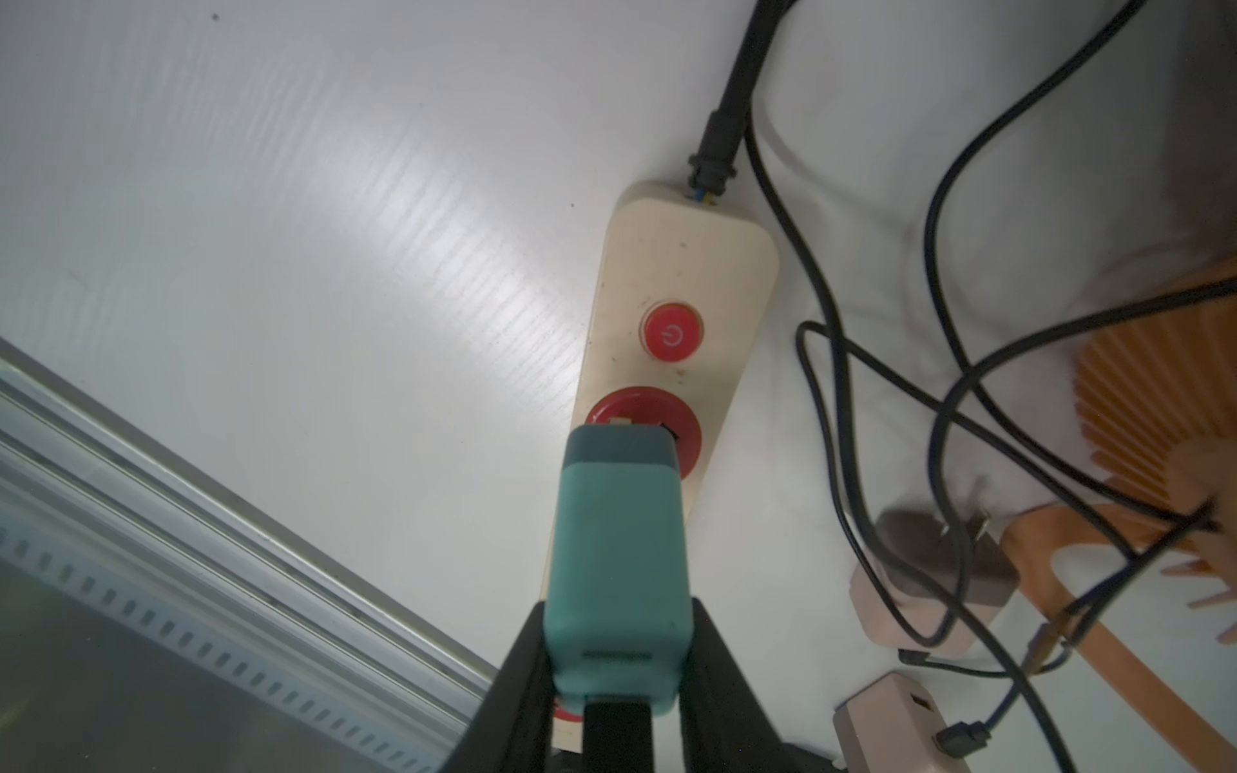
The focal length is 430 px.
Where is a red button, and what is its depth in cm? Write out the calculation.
Position in the image: (672, 323)
Edge pixels: (643, 332), (702, 332)
Span in the image = 702 - 643 = 59 px
Actual span ~ 1.6 cm
Distance = focal length * actual span / span in the image = 430 * 1.6 / 59 = 11.7 cm
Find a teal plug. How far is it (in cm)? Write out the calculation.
Position in the image: (620, 597)
Edge pixels: (551, 569), (687, 568)
Span in the image = sqrt((687 - 551)**2 + (569 - 568)**2) = 136 px
Actual span ~ 2.3 cm
Distance = focal length * actual span / span in the image = 430 * 2.3 / 136 = 7.3 cm
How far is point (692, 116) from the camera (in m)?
0.12
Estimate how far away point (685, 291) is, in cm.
11.2
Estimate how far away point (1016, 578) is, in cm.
15.4
